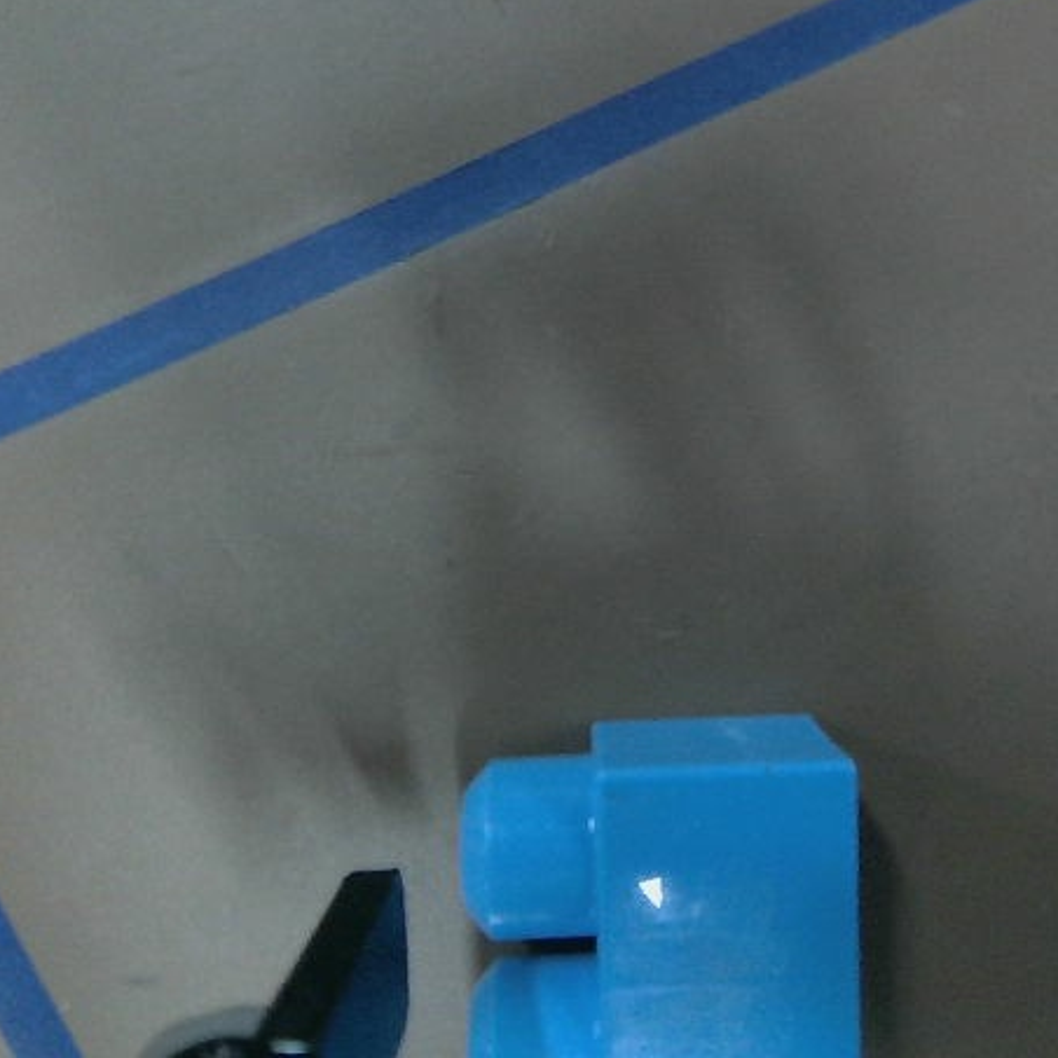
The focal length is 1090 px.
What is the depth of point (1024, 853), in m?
0.19
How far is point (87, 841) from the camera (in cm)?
17.8
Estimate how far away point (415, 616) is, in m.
0.18
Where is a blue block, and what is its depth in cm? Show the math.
Location: (691, 846)
Edges: (464, 887), (855, 887)
Span in the image = 855 - 464 = 391 px
Actual span ≈ 5.7 cm
Distance = focal length * actual span / span in the image = 1090 * 5.7 / 391 = 15.9 cm
